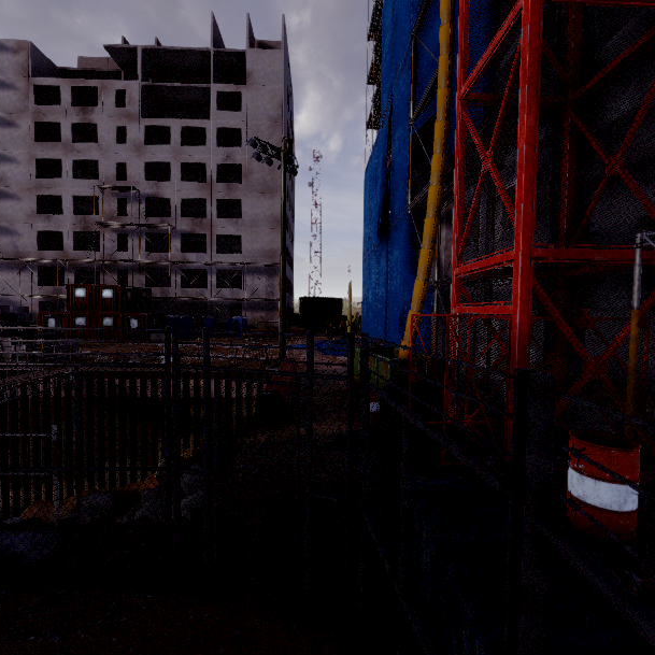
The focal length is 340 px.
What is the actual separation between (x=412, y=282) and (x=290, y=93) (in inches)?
1951

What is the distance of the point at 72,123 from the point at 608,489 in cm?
5313

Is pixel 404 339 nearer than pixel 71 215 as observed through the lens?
Yes

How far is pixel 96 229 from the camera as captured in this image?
39.1m

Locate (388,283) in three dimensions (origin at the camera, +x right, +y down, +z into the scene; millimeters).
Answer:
(3688, -2666, 20610)

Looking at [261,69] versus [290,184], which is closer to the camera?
[261,69]

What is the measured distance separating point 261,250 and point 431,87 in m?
28.5

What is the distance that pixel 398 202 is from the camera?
722 inches

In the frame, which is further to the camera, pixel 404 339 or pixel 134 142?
pixel 134 142

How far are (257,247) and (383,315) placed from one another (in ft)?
74.6

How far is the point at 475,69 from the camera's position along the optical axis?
7057 mm

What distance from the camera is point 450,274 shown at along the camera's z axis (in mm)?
16464

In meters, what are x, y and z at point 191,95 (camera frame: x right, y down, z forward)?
(-15.91, -27.36, 40.43)

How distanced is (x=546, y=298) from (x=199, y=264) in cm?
3930

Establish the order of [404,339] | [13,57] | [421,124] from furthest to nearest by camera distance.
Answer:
[13,57] > [421,124] > [404,339]

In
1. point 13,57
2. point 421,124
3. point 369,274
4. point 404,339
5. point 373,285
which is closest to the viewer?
point 404,339

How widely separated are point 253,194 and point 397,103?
953 inches

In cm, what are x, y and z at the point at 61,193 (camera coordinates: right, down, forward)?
(-2991, -1519, 3881)

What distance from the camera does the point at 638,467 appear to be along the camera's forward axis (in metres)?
3.15

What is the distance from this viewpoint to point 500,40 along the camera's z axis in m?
6.16

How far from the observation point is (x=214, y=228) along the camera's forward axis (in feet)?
130

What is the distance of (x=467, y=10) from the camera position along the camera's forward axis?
7552mm

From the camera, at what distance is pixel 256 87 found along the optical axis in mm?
38944
